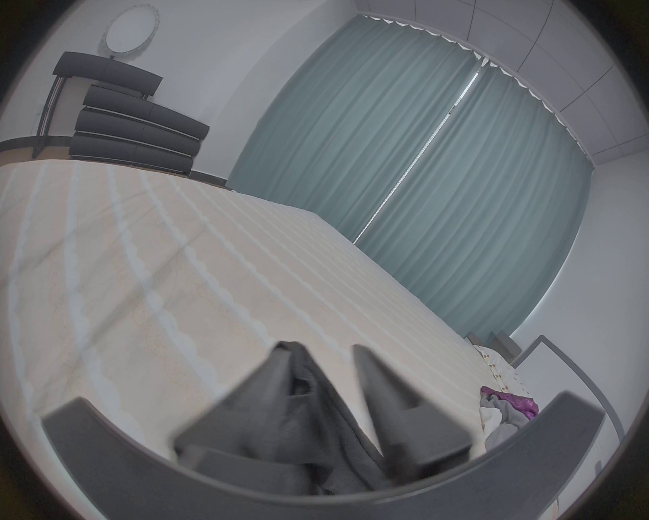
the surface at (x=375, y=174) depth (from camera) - 129.3cm
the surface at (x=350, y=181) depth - 136.8cm
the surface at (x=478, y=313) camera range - 114.0cm
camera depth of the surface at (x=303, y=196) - 153.0cm
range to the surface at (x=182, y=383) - 9.3cm
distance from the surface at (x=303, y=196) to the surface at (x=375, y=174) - 65.5cm
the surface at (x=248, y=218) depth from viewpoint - 43.3cm
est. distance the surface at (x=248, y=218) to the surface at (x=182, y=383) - 40.6cm
